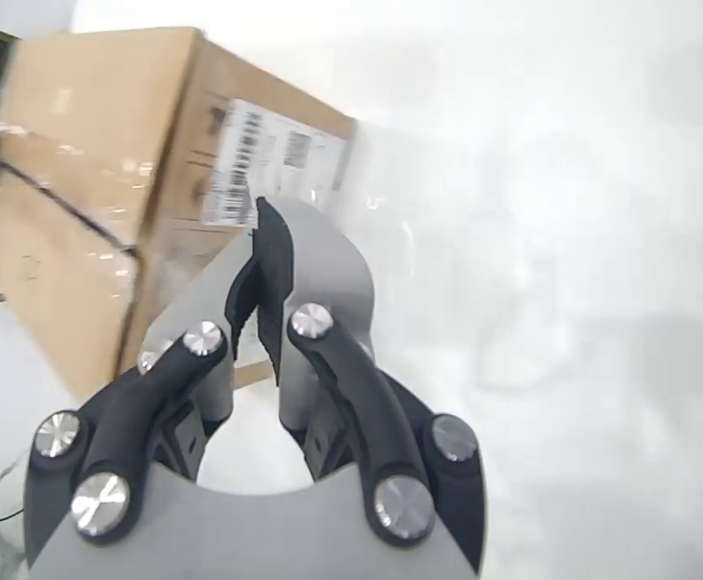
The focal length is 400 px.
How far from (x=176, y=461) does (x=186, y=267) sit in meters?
0.173

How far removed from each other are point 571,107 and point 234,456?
398 millimetres

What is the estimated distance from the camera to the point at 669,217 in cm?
22.7

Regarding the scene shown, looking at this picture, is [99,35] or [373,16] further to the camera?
[373,16]

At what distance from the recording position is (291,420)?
96mm

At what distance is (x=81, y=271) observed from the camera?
23.5 cm

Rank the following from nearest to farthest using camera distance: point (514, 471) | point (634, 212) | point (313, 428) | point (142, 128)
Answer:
point (313, 428), point (142, 128), point (634, 212), point (514, 471)

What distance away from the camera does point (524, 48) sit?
0.252 metres

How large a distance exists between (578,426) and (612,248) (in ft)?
0.332

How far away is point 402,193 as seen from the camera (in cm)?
29.9

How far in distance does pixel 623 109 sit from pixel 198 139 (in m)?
0.238

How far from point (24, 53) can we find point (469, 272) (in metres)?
0.434

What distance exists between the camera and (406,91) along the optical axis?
0.293m

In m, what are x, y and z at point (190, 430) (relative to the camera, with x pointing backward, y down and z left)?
(-0.079, 0.029, 0.033)

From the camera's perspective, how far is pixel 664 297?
0.758 ft

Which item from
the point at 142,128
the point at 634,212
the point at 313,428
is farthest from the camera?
the point at 634,212

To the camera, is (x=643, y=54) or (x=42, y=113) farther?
(x=42, y=113)

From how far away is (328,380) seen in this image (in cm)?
7.9

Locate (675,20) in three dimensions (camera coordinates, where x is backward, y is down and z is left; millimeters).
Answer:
(-216, -143, -176)

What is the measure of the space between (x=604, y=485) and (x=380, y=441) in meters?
0.239

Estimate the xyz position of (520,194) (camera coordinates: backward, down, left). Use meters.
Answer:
(-0.261, -0.058, -0.103)

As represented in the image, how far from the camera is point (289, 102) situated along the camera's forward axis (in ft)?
0.807
